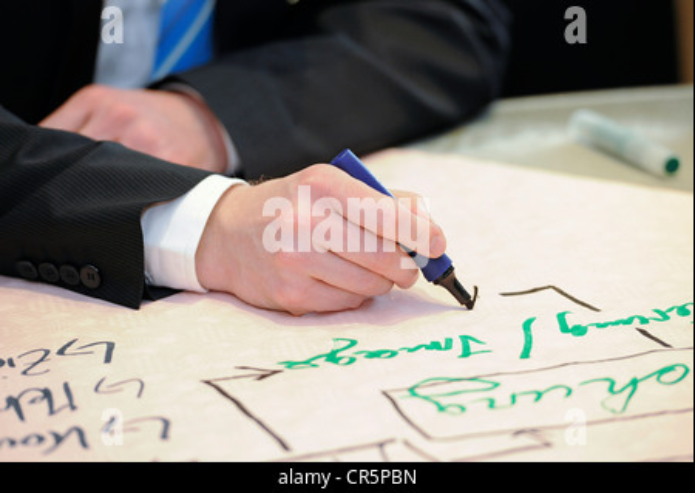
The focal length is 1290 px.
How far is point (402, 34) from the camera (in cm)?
98.3
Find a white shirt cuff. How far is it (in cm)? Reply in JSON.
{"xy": [179, 234], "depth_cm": 68.1}
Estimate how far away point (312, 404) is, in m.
0.552
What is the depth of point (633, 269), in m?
0.696
